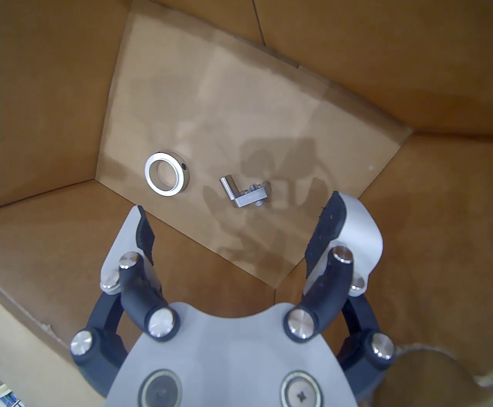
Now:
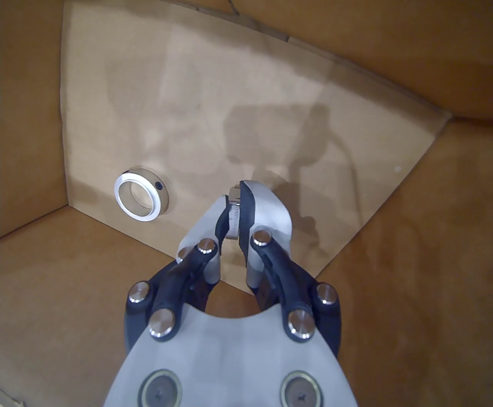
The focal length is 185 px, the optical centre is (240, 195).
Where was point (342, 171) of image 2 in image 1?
[330, 166]
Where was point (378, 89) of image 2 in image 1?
[359, 108]
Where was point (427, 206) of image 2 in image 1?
[387, 190]
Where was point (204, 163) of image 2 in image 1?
[224, 151]
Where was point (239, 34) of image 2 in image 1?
[264, 59]
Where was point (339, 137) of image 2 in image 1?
[329, 140]
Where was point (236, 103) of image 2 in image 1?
[255, 107]
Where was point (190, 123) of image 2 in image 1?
[218, 118]
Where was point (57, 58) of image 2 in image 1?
[115, 54]
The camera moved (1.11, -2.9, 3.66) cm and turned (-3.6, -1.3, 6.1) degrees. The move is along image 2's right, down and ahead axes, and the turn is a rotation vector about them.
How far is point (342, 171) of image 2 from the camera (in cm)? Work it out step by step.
Same point in image 1: (330, 166)
Lens distortion: small
With the camera's turn undone = (330, 166) rotated by (3.6, 1.3, -6.1) degrees = (332, 144)
Parallax in y = 144 - 171 = -27 px
Pixels from centre = 144 - 195 = -51 px
Depth = (focal length × move down - pixels from centre × move ahead) / parallax = (185 × (-2.9) - (-51) × 3.66) / (-27) = (-536.5 - (-186.66)) / (-27) = -349.84 / (-27) = 13.0 cm
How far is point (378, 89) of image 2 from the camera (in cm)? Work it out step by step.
Same point in image 1: (359, 108)
Lens distortion: too large to triangulate
Depth ≈ 10.1 cm
